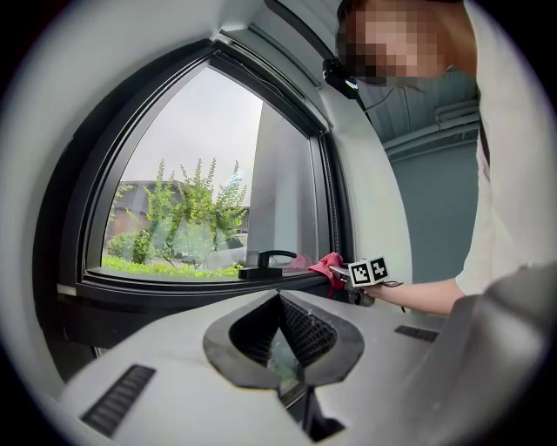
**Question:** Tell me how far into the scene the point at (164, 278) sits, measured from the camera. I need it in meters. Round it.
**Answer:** Approximately 0.17 meters.

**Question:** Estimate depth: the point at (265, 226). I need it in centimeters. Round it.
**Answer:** Approximately 42 centimeters.

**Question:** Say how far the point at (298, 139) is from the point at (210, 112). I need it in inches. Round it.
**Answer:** Approximately 19 inches.

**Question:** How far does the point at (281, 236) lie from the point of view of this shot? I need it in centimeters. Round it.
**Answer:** Approximately 47 centimeters.

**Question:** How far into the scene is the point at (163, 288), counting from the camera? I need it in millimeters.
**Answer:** Approximately 144 millimeters.

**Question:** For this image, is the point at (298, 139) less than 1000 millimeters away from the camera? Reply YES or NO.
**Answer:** YES.

